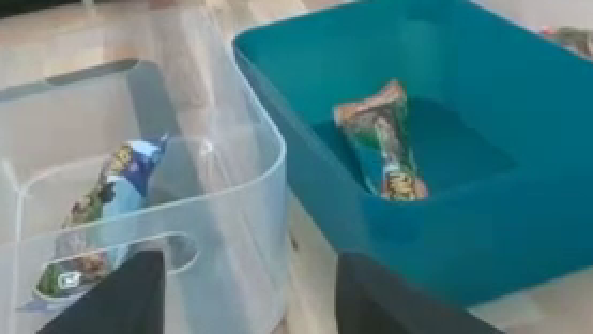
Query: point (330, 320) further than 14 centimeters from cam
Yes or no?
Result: Yes
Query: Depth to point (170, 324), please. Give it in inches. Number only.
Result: 10.5
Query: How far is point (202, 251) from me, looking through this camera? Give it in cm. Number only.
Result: 24.6
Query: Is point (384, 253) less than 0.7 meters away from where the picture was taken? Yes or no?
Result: Yes
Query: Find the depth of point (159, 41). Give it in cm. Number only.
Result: 55.9
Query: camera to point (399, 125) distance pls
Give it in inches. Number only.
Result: 14.9
